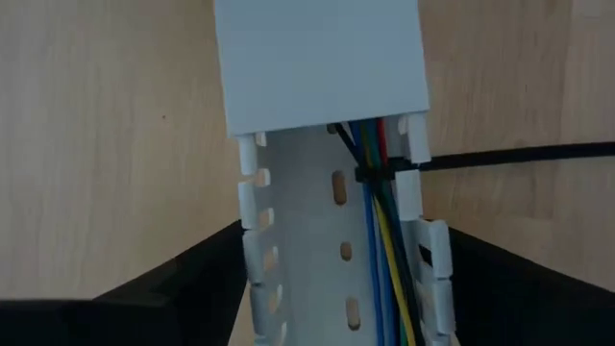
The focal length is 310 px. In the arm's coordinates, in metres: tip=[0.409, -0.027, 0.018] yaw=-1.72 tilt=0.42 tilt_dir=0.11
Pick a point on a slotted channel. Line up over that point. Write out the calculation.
Slotted channel: at (336, 240)
Spot straight below the gripper: (340, 226)
Error right in the image ≈ -0.001 m
Error up in the image ≈ -0.006 m
Image right, in the arm's axes = (cos(yaw), sin(yaw)) = (cos(-1.72), sin(-1.72)) = (-0.149, -0.989)
Image up, in the arm's axes = (-sin(yaw), cos(yaw)) = (0.989, -0.149)
Move = error right × image right + error up × image up = -0.001 × (-0.149, -0.989) + (-0.006) × (0.989, -0.149) = (-0.006, 0.002) m
New position = tip + move = (0.409, -0.027) + (-0.006, 0.002) = (0.403, -0.025) m
Distance to move = √((-0.006)² + 0.002²) = 0.006 m
Lined up to begin with (within 0.02 m)? 0.006 < 0.02, so yes
